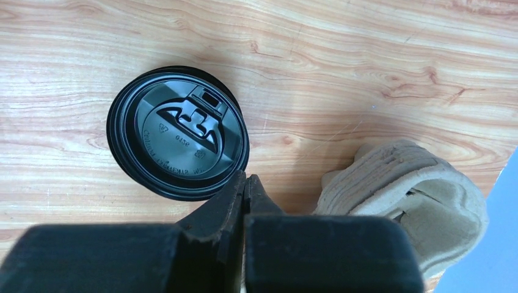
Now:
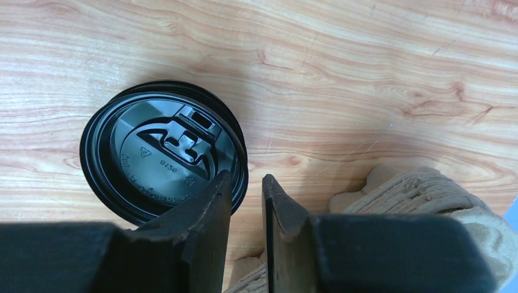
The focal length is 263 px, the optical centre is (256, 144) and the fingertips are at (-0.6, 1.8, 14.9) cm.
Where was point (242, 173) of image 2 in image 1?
[244, 148]
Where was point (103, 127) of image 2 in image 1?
[129, 106]
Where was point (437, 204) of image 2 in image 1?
[408, 165]
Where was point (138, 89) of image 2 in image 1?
[156, 71]
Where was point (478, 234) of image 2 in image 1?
[447, 192]
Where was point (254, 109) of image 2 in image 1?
[249, 93]
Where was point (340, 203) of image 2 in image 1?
[328, 178]
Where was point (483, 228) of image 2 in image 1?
[450, 186]
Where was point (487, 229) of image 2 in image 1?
[453, 187]
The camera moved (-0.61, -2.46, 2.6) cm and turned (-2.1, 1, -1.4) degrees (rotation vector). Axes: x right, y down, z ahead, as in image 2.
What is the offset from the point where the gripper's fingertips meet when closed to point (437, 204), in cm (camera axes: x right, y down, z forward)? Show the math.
Match in image 1: (408, 165)
Lens distortion: small
Without the rotation = (408, 165) rotated by (2.1, -1, 1.4) degrees = (401, 159)
Shift in y = 159 - 204 = -45 px
Pixels from centre = 159 - 144 = 15 px
Depth = (focal length · move down - pixels from centre · move ahead) / shift = (263 · (-2.46) - 15 · 2.6) / (-45) = (-646.98 - 39) / (-45) = -685.98 / (-45) = 15.2 cm
Right of the camera = (x - centre x) · depth / focal length = (437 - 256) · 15.2 / 263 = 10.5 cm
Down from the camera = (y - centre y) · depth / focal length = (204 - 144) · 15.2 / 263 = 3.5 cm
From the fingertips = (right, down, depth) - fingertips = (10.5, 3.5, 15.2) - (-0.6, 1.8, 14.9) = (11.1, 1.7, 0.3) cm
Would the fingertips close on that exact spot? no
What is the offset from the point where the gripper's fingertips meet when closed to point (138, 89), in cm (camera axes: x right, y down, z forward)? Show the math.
Match in image 1: (156, 71)
Lens distortion: small
Without the rotation = (156, 71) rotated by (2.1, -1, 1.4) degrees = (152, 57)
Shift in y = 57 - 89 = -32 px
Pixels from centre = 57 - 144 = -87 px
Depth = (focal length · move down - pixels from centre · move ahead) / shift = (263 · (-2.46) - (-87) · 2.6) / (-32) = (-646.98 - (-226.2)) / (-32) = -420.78 / (-32) = 13.1 cm
Right of the camera = (x - centre x) · depth / focal length = (138 - 256) · 13.1 / 263 = -5.9 cm
Down from the camera = (y - centre y) · depth / focal length = (89 - 144) · 13.1 / 263 = -2.7 cm
From the fingertips = (right, down, depth) - fingertips = (-5.9, -2.7, 13.1) - (-0.6, 1.8, 14.9) = (-5.3, -4.5, -1.8) cm
Would the fingertips close on that exact spot? no
